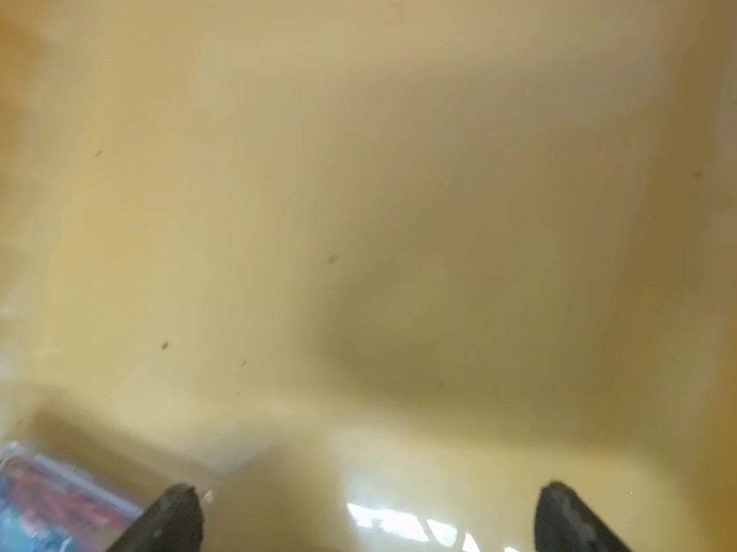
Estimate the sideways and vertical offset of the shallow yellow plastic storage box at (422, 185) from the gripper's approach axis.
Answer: It's 0.015 meters right and 0.045 meters up.
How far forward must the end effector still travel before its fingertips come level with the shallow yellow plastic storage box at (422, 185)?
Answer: 0.064 meters.
